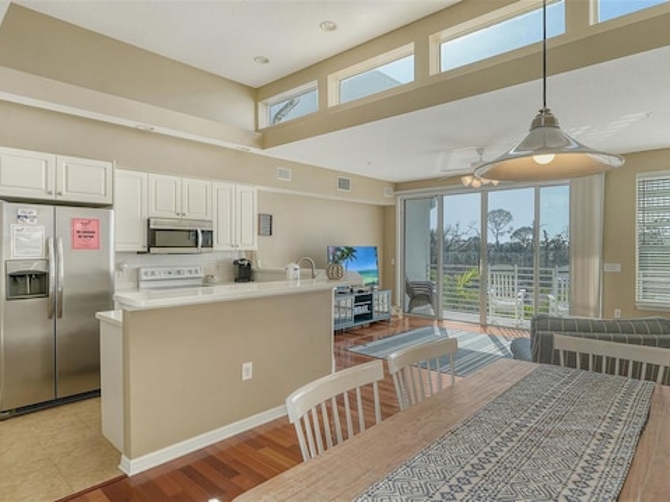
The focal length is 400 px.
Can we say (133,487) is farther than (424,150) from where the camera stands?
No

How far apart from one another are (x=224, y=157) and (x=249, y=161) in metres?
0.34

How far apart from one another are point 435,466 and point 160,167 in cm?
444

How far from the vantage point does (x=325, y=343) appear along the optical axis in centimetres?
357

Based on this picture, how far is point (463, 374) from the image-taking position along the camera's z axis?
13.1ft

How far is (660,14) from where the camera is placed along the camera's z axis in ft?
7.54

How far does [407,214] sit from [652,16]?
5426 millimetres

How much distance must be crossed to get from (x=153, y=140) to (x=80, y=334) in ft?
6.97

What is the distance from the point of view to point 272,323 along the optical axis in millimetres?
3165

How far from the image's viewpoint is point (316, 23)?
3.67 m

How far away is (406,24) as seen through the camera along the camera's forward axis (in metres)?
3.72

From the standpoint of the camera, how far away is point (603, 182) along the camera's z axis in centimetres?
508

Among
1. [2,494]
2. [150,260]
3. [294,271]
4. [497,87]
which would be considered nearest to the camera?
[2,494]

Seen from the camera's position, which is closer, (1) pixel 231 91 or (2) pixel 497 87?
(2) pixel 497 87

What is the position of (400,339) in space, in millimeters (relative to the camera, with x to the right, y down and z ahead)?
(959, 1260, 5642)

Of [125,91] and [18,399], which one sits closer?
[18,399]

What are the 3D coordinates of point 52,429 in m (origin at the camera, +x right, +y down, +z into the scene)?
(-2.03, 1.30, 3.14)

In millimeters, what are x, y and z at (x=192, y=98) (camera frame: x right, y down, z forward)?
(-1581, -1720, 4697)

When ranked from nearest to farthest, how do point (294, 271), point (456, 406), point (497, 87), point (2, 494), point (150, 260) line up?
1. point (456, 406)
2. point (2, 494)
3. point (497, 87)
4. point (294, 271)
5. point (150, 260)

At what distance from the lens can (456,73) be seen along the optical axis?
3.32 meters

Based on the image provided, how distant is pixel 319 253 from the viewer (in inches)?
266

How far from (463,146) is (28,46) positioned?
435 centimetres

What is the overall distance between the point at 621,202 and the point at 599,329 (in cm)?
318
